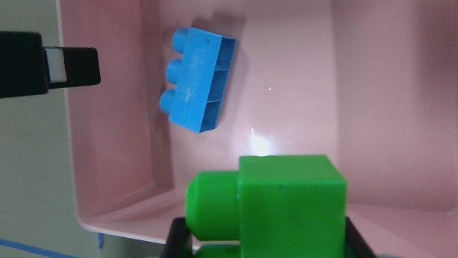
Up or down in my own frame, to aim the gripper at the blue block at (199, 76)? Up.
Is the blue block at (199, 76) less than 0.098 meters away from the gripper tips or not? No.
